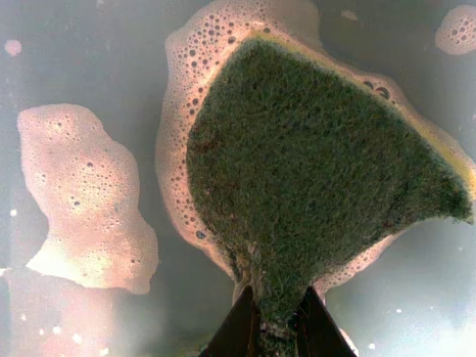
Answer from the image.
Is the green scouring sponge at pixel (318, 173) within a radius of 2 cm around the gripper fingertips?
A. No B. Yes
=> A
